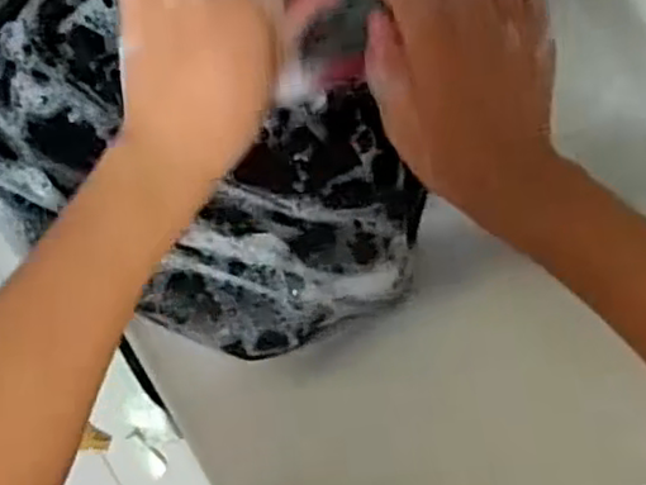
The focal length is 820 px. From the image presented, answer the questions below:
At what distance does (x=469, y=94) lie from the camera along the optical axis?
1.288ft

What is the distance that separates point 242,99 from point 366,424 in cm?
23.2

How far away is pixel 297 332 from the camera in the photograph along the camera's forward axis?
47.0 centimetres

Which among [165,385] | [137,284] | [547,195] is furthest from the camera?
[165,385]

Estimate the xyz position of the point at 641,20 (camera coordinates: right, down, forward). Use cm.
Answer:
(18.3, -13.0, 50.9)

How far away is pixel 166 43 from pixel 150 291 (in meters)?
0.144

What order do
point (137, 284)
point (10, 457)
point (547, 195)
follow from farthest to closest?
point (547, 195), point (137, 284), point (10, 457)

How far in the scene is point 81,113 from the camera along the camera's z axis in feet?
1.455

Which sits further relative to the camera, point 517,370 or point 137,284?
point 517,370

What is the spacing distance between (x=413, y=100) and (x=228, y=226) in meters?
0.130

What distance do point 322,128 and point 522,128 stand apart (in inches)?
6.40

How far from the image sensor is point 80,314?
1.025 ft

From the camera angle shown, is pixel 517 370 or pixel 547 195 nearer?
pixel 547 195

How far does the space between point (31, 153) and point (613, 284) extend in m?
0.295

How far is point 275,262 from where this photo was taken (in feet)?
1.535

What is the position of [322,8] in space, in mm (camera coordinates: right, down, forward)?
(-2, -115, 406)

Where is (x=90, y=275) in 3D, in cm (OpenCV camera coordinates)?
(-9.4, 1.3, 31.9)

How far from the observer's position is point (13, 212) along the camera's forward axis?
1.403 feet

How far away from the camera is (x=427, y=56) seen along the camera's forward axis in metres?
0.389

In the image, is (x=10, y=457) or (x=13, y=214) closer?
(x=10, y=457)

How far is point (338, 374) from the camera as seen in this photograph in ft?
1.701

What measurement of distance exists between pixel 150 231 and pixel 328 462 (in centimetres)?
23.2

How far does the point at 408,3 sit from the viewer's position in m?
0.381
